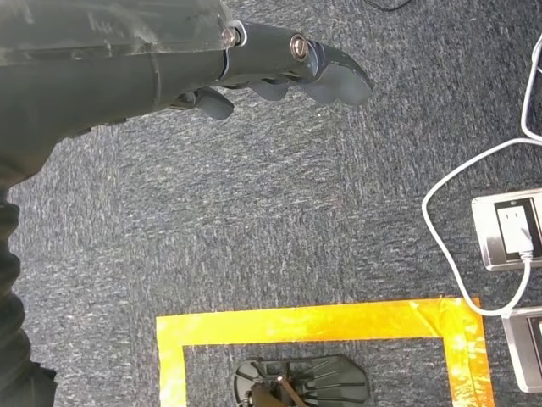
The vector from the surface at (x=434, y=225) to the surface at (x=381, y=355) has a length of 22.7 centimeters.
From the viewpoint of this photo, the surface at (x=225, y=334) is 69.6 centimeters away.
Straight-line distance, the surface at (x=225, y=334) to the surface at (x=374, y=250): 32.2 centimeters.
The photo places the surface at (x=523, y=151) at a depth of 54.7 centimeters.
